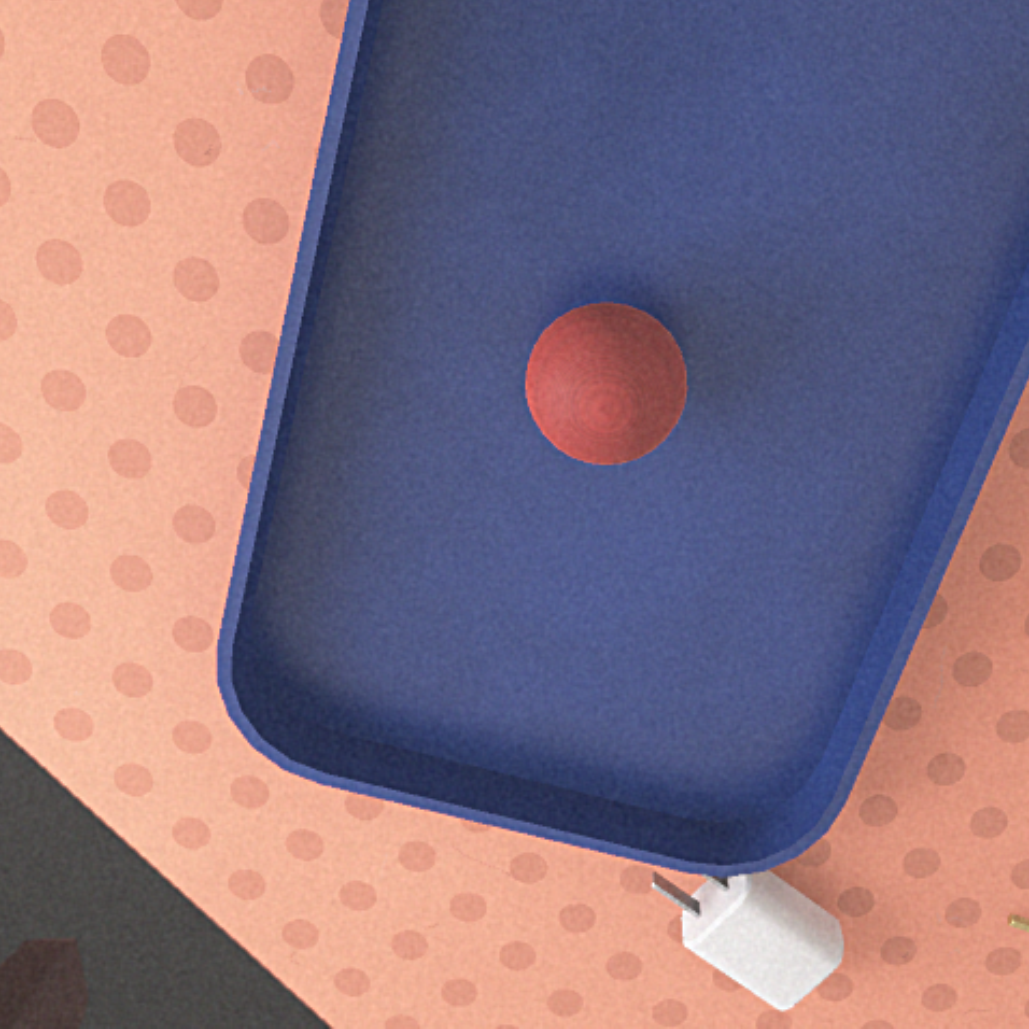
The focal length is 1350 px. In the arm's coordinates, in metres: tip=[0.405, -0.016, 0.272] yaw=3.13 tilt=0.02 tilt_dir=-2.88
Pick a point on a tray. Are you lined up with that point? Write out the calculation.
Tray: at (801, 461)
Going straight down, the gripper lands at: (630, 347)
Gap right in the picture ~ 0.046 m
Gap up in the picture ~ -0.041 m
Picture right, in the arm's axes = (cos(yaw), sin(yaw)) = (cos(3.13), sin(3.13)) = (-1.000, 0.012)
Picture up, in the arm's axes = (-sin(yaw), cos(yaw)) = (-0.012, -1.000)
Move = gap right * picture right + gap up * picture up = 0.046 * (-1.000, 0.012) + (-0.041) * (-0.012, -1.000) = (-0.046, 0.042) m
Goal = tip + move = (0.405, -0.016) + (-0.046, 0.042) = (0.359, 0.026) m
Length of the move = sqrt((-0.046)**2 + 0.042**2) = 0.062 m
Lined up (within 0.02 m)? 0.062 >= 0.02, so no
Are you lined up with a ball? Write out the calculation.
Ball: at (605, 384)
Going straight down, the gripper lands at: (630, 347)
Gap right in the picture ~ -0.006 m
Gap up in the picture ~ -0.007 m
Picture right, in the arm's axes = (cos(yaw), sin(yaw)) = (cos(3.13), sin(3.13)) = (-1.000, 0.012)
Picture up, in the arm's axes = (-sin(yaw), cos(yaw)) = (-0.012, -1.000)
Move = gap right * picture right + gap up * picture up = -0.006 * (-1.000, 0.012) + (-0.007) * (-0.012, -1.000) = (0.006, 0.007) m
Goal = tip + move = (0.405, -0.016) + (0.006, 0.007) = (0.411, -0.009) m
Length of the move = sqrt(0.006**2 + 0.007**2) = 0.009 m
Lined up (within 0.02 m)? 0.009 < 0.02, so yes
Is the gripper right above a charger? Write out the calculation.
Charger: at (758, 933)
Going straight down, the gripper lands at: (630, 347)
Gap right in the picture ~ 0.037 m
Gap up in the picture ~ -0.183 m
Picture right, in the arm's axes = (cos(yaw), sin(yaw)) = (cos(3.13), sin(3.13)) = (-1.000, 0.012)
Picture up, in the arm's axes = (-sin(yaw), cos(yaw)) = (-0.012, -1.000)
Move = gap right * picture right + gap up * picture up = 0.037 * (-1.000, 0.012) + (-0.183) * (-0.012, -1.000) = (-0.035, 0.183) m
Goal = tip + move = (0.405, -0.016) + (-0.035, 0.183) = (0.370, 0.167) m
Length of the move = sqrt((-0.035)**2 + 0.183**2) = 0.186 m
Lined up (within 0.02 m)? 0.186 >= 0.02, so no
